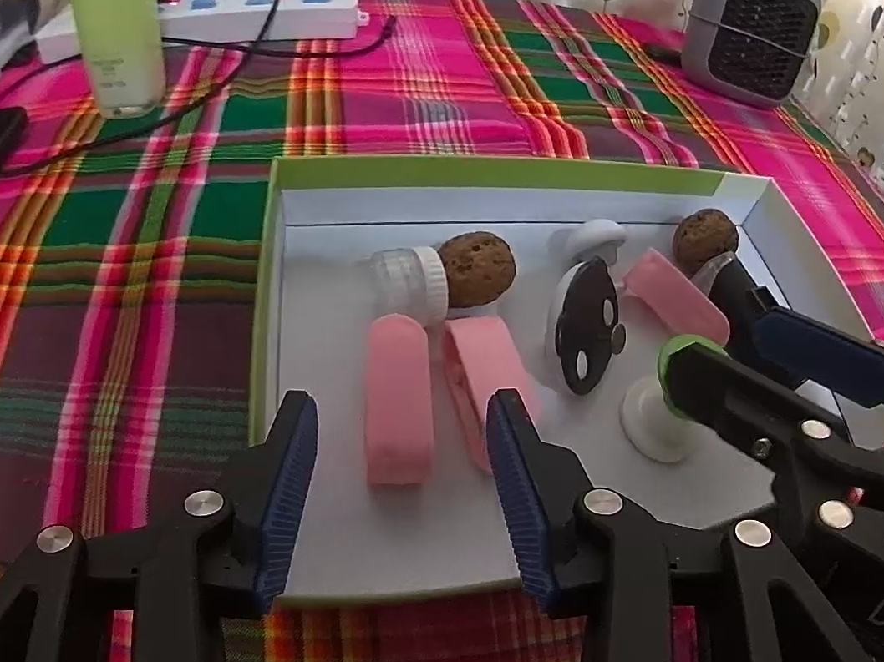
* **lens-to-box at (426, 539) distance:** 5.2 inches.
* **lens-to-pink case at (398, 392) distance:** 5.4 inches.
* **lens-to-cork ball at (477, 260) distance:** 6.7 inches.
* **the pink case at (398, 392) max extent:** 1.9 inches.
